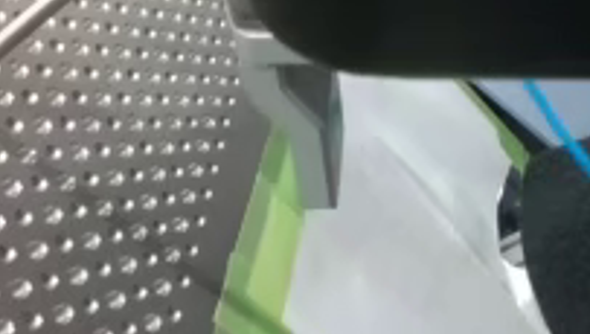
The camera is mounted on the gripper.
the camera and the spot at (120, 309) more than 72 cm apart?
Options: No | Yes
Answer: No
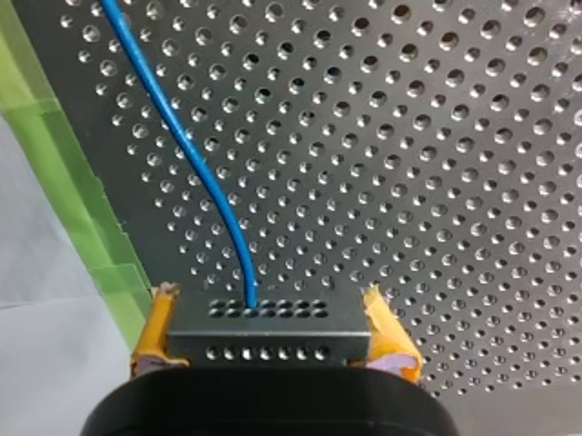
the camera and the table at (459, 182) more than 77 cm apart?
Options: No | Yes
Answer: No
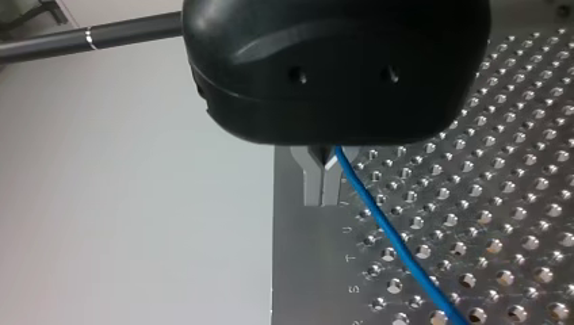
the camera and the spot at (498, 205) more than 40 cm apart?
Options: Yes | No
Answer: No
